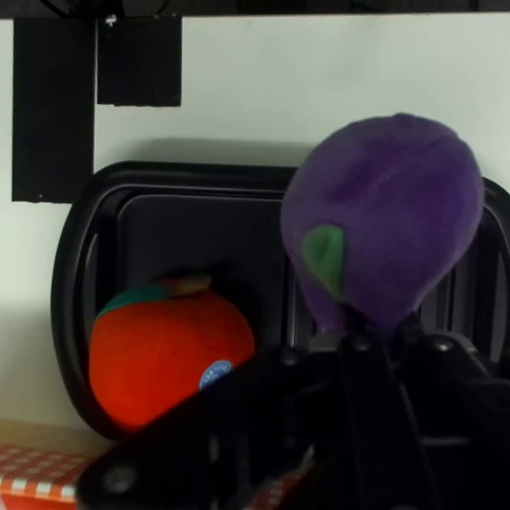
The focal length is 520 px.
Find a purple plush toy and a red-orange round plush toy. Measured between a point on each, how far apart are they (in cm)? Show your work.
Purple plush toy: at (387, 205), depth ≈ 13.9 cm
Red-orange round plush toy: at (163, 354), depth ≈ 24.1 cm
Offset across the image ≈ 10.0 cm
Depth offset = 24.1 − 13.9 = 10.2 cm
Straight-line distance = √(offset across the image² + depth offset²) = √(10.0² + 10.2²) = 14.3 cm
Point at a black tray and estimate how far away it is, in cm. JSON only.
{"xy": [61, 297], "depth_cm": 29.0}
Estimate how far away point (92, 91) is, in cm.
30.3
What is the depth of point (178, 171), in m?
0.276
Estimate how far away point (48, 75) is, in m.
0.304
